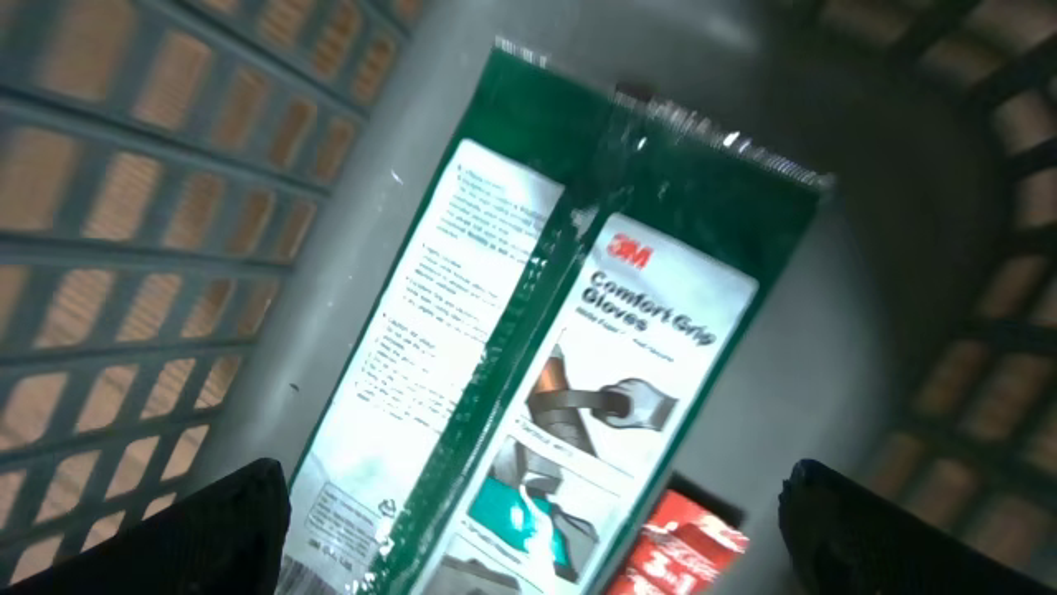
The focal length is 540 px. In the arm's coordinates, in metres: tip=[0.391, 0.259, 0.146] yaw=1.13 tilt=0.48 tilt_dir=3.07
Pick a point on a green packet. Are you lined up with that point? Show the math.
Green packet: pixel (611, 220)
Where the gripper would land: (583, 384)
Error right in the image ≈ 0.010 m
Error up in the image ≈ 0.063 m
Image right, in the arm's axes = (cos(yaw), sin(yaw)) = (cos(1.13), sin(1.13)) = (0.427, 0.904)
Image up, in the arm's axes = (-sin(yaw), cos(yaw)) = (-0.904, 0.427)
Move = error right * image right + error up * image up = 0.010 * (0.427, 0.904) + 0.063 * (-0.904, 0.427) = (-0.053, 0.036) m
New position = tip + move = (0.391, 0.259) + (-0.053, 0.036) = (0.338, 0.295) m
Length of the move = sqrt((-0.053)^2 + 0.036^2) = 0.064 m
Lined up (within 0.02 m)? 0.064 >= 0.02, so no
